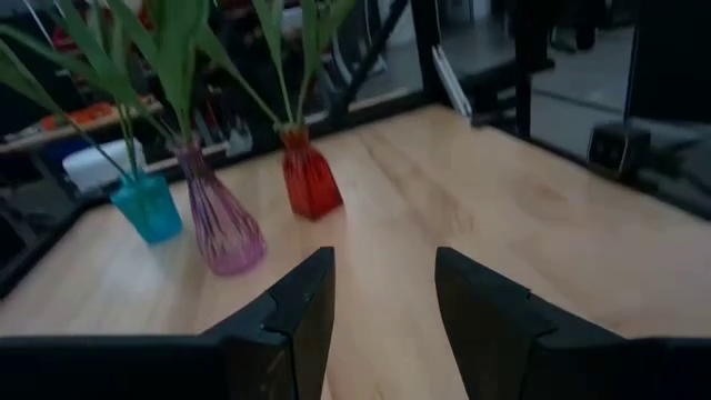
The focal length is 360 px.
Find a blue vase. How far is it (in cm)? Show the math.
Location: (141, 199)
Edge pixels: (134, 180), (158, 242)
Span in pixels = √((158 − 134)² + (242 − 180)²) = 66 px
Physical span ≈ 9.0 cm
Depth = focal length × physical span ÷ span in pixels = 360 × 9.0 ÷ 66 = 49.1 cm
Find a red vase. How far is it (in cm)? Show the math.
Location: (312, 188)
Edge pixels: (292, 131), (321, 216)
Span in pixels = √((321 − 292)² + (216 − 131)²) = 90 px
Physical span ≈ 10.7 cm
Depth = focal length × physical span ÷ span in pixels = 360 × 10.7 ÷ 90 = 42.8 cm
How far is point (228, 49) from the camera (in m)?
0.486
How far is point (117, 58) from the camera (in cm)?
30.8
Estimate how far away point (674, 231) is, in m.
0.300
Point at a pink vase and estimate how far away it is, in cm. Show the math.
Location: (230, 239)
Edge pixels: (182, 145), (245, 270)
Span in pixels = √((245 − 182)² + (270 − 145)²) = 140 px
Physical span ≈ 14.4 cm
Depth = focal length × physical span ÷ span in pixels = 360 × 14.4 ÷ 140 = 37.0 cm
